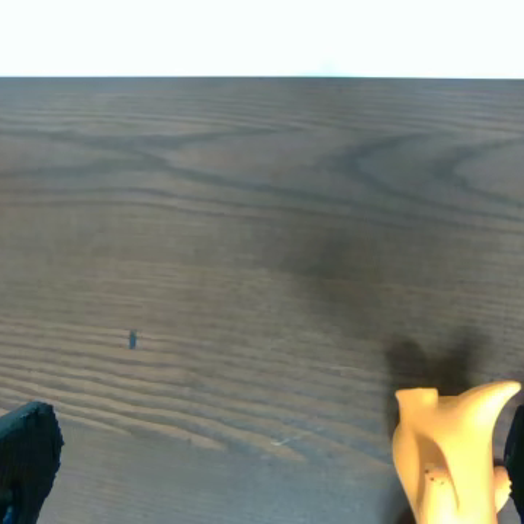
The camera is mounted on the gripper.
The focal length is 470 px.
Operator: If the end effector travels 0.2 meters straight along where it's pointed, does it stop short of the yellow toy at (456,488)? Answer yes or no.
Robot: no
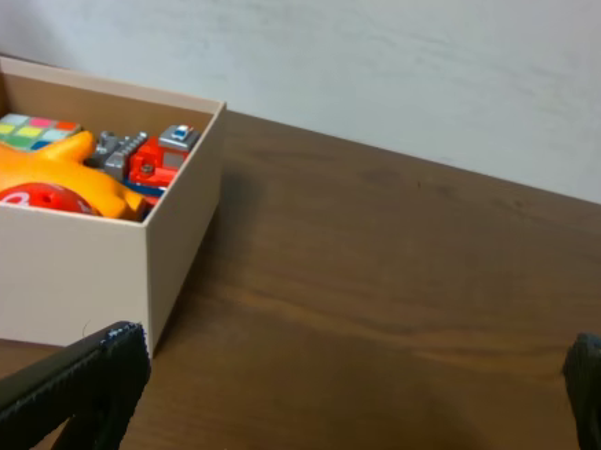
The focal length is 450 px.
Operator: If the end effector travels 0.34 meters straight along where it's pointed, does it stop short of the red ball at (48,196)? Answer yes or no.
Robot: no
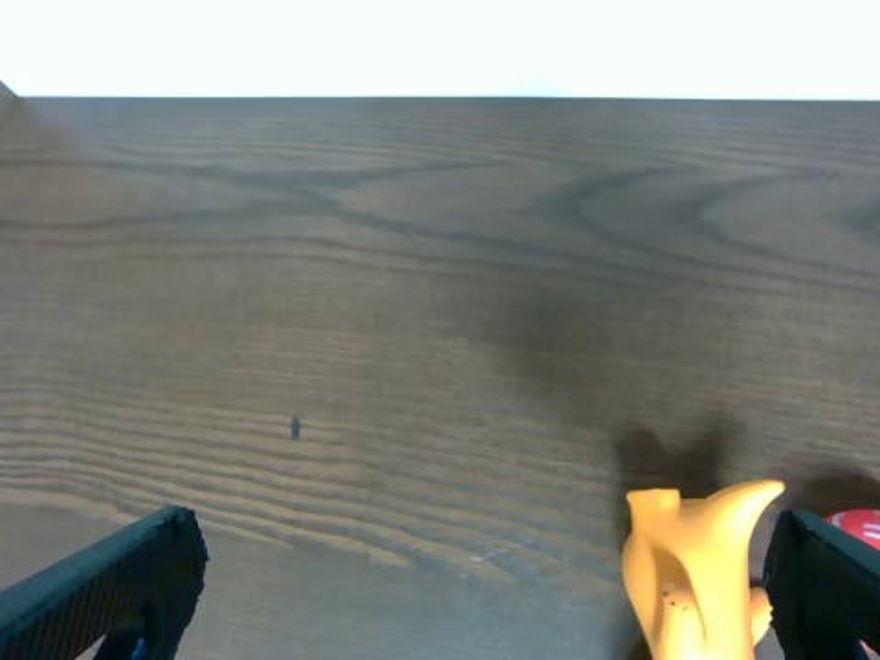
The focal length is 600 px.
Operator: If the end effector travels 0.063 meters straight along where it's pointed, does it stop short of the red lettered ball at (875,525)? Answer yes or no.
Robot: yes
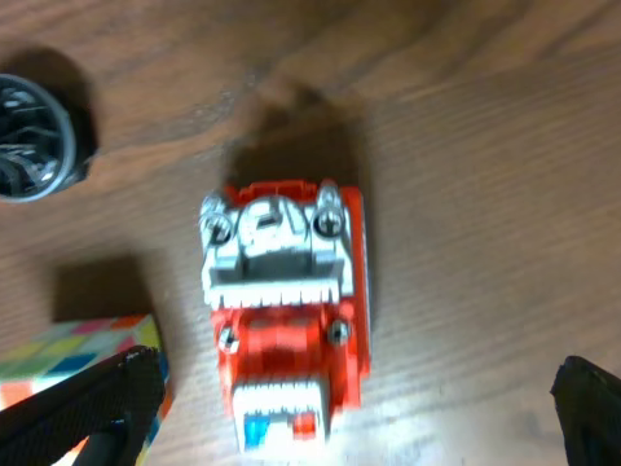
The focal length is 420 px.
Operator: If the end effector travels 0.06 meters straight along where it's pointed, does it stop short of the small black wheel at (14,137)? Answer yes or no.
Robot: yes
